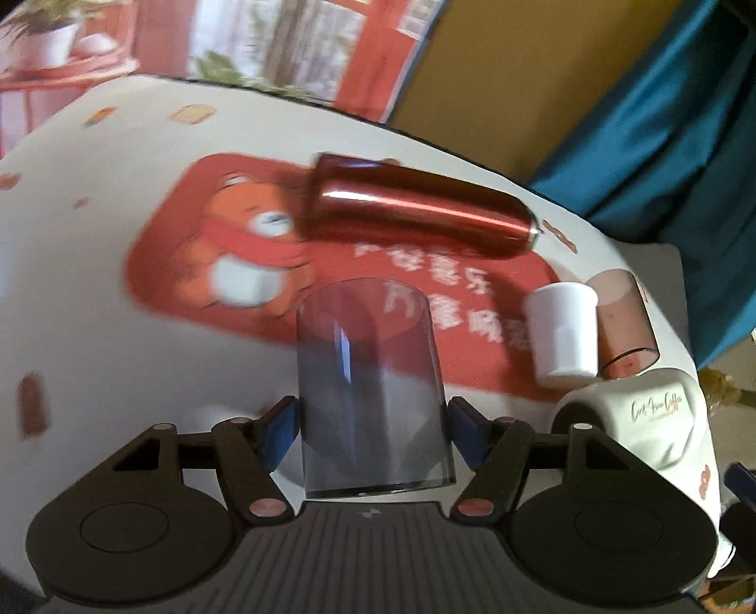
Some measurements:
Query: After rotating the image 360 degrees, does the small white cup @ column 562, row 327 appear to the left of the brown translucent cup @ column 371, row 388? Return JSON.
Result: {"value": "no"}
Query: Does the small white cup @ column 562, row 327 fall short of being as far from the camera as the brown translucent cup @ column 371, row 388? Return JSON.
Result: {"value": "no"}
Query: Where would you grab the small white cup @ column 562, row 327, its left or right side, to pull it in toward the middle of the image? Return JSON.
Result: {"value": "left"}
